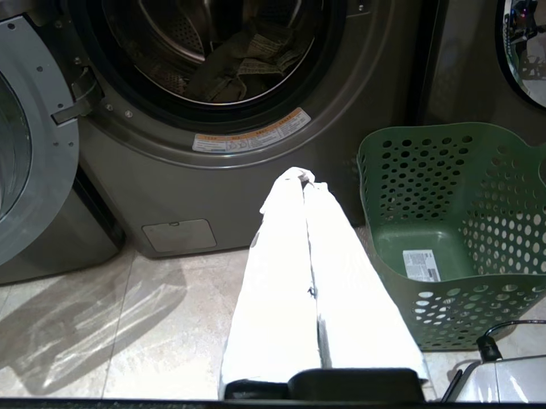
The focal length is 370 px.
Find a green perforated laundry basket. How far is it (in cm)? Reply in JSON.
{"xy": [474, 232], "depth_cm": 81.2}
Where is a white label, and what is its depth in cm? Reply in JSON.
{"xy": [215, 144], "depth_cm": 74.3}
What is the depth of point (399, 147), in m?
0.760
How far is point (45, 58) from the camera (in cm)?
52.3
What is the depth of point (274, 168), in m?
0.769
